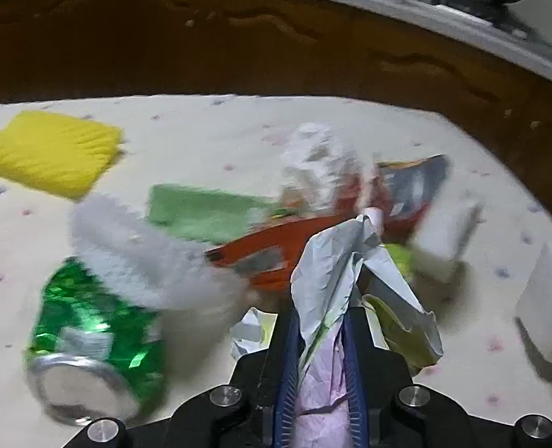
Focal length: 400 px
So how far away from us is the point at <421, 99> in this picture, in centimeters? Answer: about 87.8 centimeters
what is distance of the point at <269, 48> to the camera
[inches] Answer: about 40.2 inches
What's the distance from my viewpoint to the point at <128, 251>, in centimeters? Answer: about 18.4 centimeters
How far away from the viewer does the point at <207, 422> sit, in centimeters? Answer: about 7.0 centimeters
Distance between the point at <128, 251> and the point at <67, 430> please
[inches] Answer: about 4.0 inches
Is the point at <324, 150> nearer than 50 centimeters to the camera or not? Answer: yes
